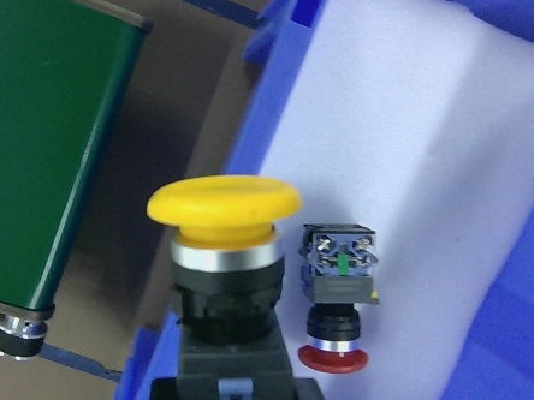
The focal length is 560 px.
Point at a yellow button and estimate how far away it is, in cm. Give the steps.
Position in the image: (229, 212)
Edge pixels: (147, 212), (295, 212)
Span in pixels = 295 - 147 = 148 px
True span ≈ 3.8 cm
Depth = focal length · true span / span in pixels = 560 · 3.8 / 148 = 14.4 cm
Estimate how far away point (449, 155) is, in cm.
32.0
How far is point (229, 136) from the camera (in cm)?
34.2
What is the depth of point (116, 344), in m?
0.364
